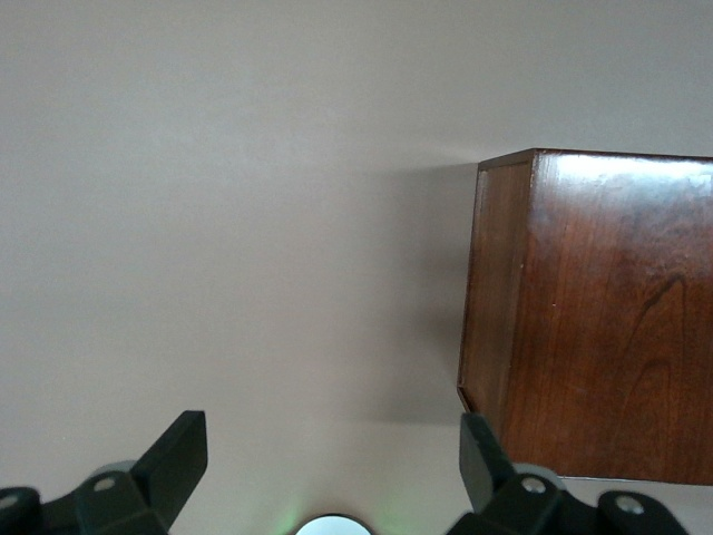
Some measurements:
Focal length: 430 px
The straight-line distance between the gripper tips and the box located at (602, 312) is 15 inches.
